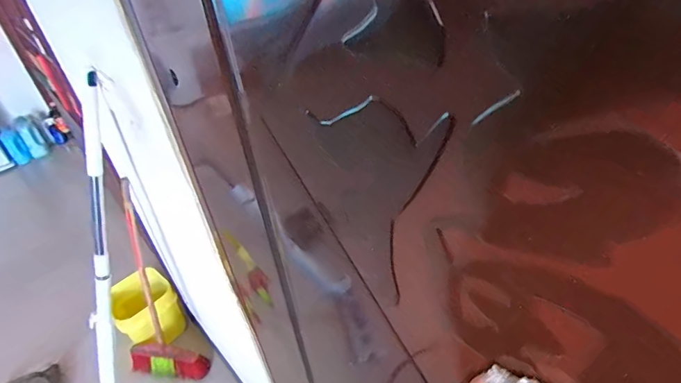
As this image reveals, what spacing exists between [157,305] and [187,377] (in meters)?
0.34

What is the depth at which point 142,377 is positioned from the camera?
165.6cm

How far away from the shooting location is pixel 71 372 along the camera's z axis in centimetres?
168.3

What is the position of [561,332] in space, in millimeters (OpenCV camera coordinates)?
(109, 70, 198)

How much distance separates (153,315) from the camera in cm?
166.0

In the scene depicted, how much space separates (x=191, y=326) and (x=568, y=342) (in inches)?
69.58

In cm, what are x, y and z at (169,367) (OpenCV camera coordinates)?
(-71.8, 73.8, 168.1)

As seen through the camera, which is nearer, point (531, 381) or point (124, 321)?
point (531, 381)

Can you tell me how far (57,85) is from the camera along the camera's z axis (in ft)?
6.07

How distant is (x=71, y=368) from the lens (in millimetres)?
1693

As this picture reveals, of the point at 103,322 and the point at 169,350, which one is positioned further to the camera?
the point at 169,350

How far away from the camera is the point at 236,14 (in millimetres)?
357

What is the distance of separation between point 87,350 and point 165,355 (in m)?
0.39

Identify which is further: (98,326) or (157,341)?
(157,341)

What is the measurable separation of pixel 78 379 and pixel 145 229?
2.448 ft

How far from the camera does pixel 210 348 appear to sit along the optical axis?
1.72 meters

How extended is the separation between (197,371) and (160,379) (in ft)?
0.49

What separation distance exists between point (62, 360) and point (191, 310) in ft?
1.94

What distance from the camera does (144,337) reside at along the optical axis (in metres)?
1.67

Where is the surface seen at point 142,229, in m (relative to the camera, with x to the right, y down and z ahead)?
(-0.756, 0.145, 1.533)

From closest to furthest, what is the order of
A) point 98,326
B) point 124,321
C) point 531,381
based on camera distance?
point 531,381
point 98,326
point 124,321

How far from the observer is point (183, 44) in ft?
2.27

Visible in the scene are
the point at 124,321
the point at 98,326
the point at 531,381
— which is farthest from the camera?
the point at 124,321
